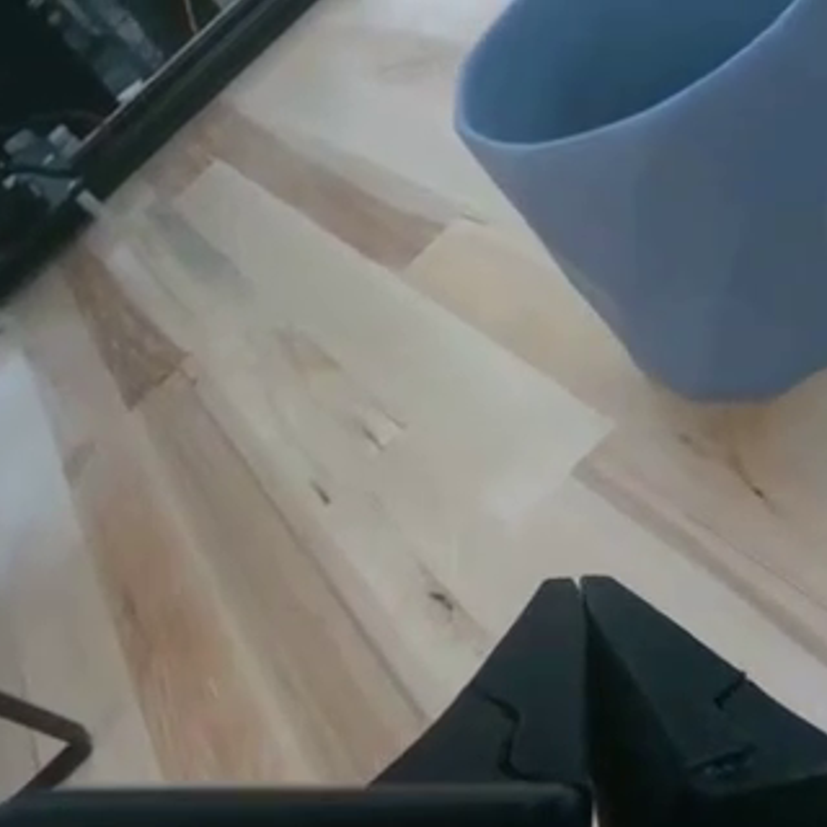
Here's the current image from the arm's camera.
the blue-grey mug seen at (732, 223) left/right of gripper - right
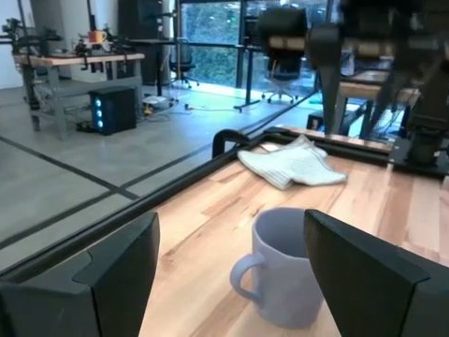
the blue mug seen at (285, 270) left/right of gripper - right
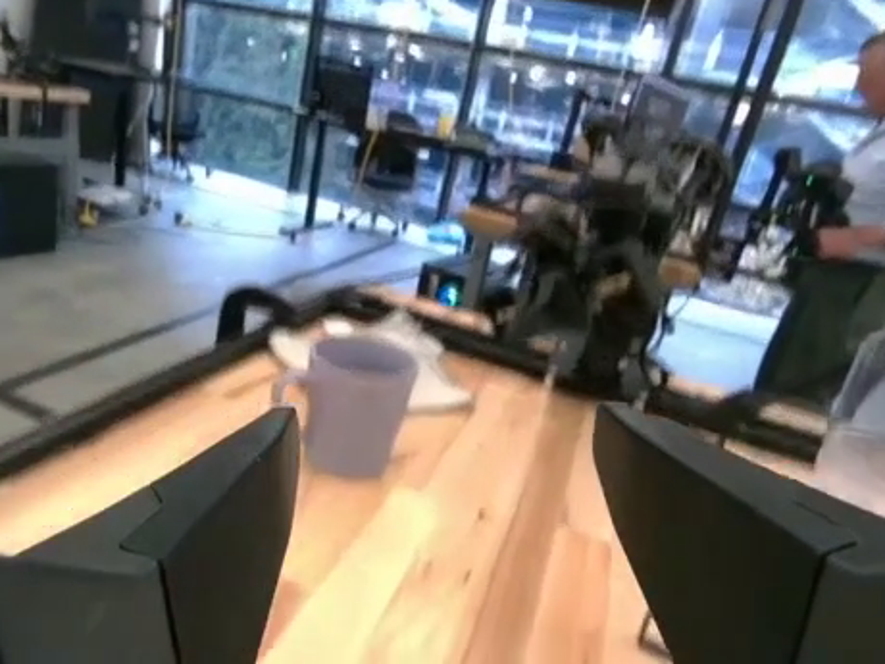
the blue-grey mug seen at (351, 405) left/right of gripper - left
